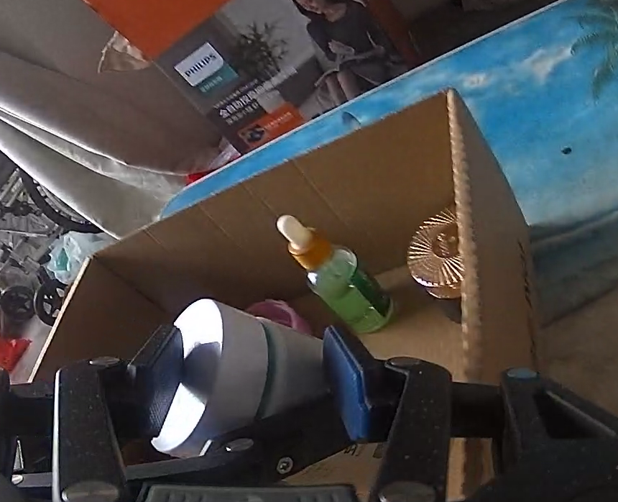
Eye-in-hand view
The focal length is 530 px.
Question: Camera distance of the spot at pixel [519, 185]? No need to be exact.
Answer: 34 centimeters

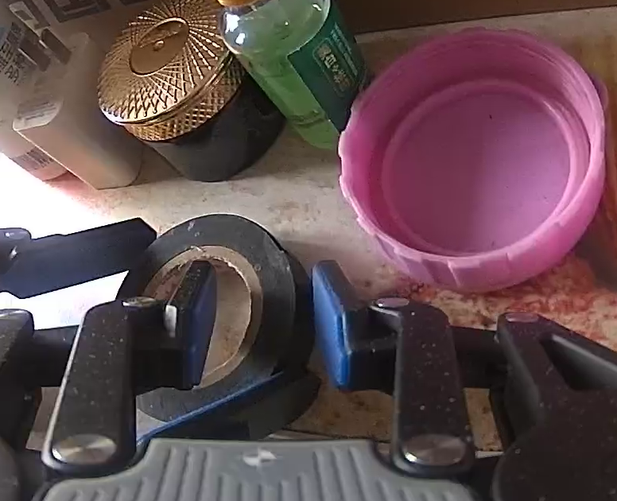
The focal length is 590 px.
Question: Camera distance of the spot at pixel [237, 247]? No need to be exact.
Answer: 16 centimeters

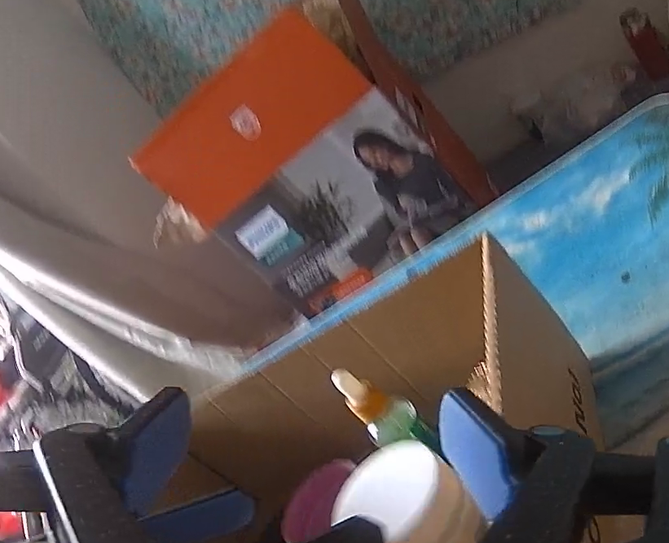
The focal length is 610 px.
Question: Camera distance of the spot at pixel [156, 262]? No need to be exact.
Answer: 153 centimeters

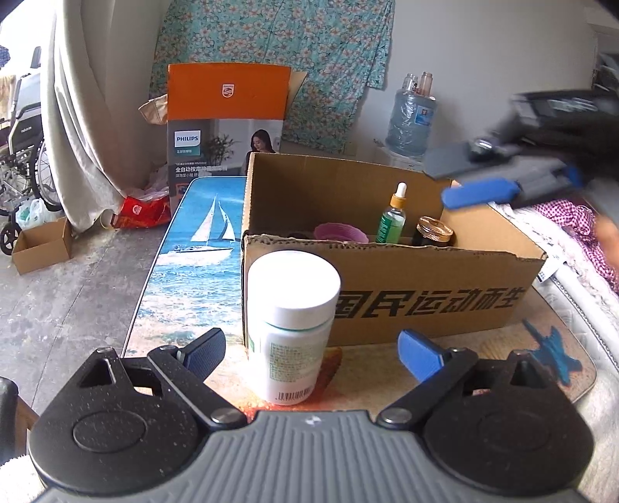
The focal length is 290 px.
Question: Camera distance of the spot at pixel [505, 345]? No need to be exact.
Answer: 28 centimeters

